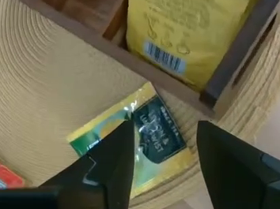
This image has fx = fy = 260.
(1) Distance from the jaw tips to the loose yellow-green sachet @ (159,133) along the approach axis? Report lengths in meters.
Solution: 0.064
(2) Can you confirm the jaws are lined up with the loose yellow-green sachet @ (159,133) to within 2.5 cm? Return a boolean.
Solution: false
